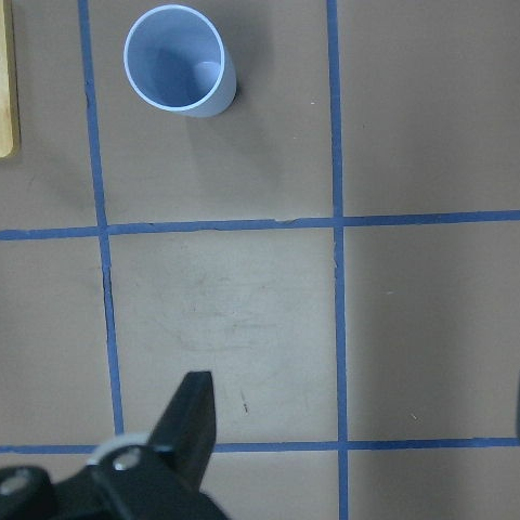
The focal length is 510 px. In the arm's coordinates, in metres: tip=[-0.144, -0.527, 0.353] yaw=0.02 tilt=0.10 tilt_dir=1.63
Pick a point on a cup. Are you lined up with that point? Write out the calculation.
Cup: pixel (179, 75)
Where the gripper would land: (350, 258)
Gap right in the picture ≈ -0.158 m
Gap up in the picture ≈ 0.179 m
Picture right, in the arm's axes = (cos(yaw), sin(yaw)) = (cos(0.02), sin(0.02)) = (1.000, 0.020)
Picture up, in the arm's axes = (-sin(yaw), cos(yaw)) = (-0.020, 1.000)
Move = gap right × picture right + gap up × picture up = -0.158 × (1.000, 0.020) + 0.179 × (-0.020, 1.000) = (-0.162, 0.176) m
Goal = tip + move = (-0.144, -0.527) + (-0.162, 0.176) = (-0.306, -0.351) m
Length of the move = √((-0.162)² + 0.176²) = 0.239 m
Lined up (within 0.02 m)? 0.239 ≥ 0.02, so no
